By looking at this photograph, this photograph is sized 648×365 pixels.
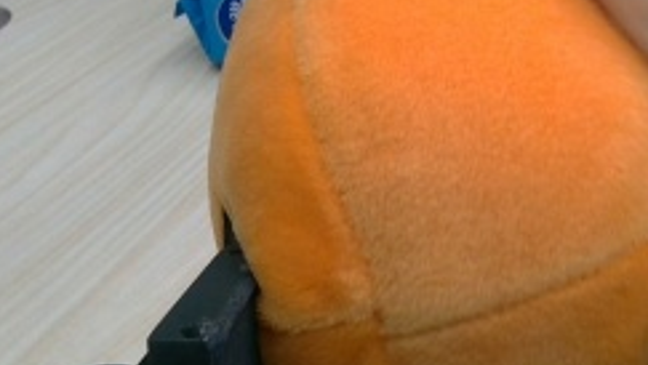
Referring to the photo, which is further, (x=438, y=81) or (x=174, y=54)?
(x=174, y=54)

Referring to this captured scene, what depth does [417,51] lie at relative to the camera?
0.070 meters

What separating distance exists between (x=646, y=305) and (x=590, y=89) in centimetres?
2.8

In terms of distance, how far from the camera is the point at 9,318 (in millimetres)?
218

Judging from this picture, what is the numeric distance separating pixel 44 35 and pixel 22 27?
0.021m

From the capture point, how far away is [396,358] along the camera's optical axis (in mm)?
67

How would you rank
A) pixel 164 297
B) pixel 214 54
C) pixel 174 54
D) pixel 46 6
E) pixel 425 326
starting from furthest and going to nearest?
pixel 46 6
pixel 174 54
pixel 214 54
pixel 164 297
pixel 425 326

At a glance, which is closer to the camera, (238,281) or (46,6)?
(238,281)

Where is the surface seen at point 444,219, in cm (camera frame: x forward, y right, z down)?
(6.6, 1.4, 0.4)

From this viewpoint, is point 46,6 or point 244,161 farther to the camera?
point 46,6

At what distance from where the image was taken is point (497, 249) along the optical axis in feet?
0.209

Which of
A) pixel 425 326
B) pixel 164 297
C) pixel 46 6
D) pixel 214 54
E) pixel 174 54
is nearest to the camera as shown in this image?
pixel 425 326

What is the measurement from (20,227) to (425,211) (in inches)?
9.08

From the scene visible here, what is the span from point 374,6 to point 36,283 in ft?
0.657

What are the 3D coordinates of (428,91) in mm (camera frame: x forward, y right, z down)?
(68, 12, -11)

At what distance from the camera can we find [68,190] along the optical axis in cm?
26.8

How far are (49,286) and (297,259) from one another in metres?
0.184

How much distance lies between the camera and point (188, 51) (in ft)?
1.141

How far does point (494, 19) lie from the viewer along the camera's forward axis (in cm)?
7.0

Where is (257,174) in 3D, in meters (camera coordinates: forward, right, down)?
(0.077, -0.008, -0.001)

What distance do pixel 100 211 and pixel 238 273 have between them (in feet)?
0.625

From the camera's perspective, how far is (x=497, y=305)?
63 millimetres

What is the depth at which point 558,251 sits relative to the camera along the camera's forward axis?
2.50 inches
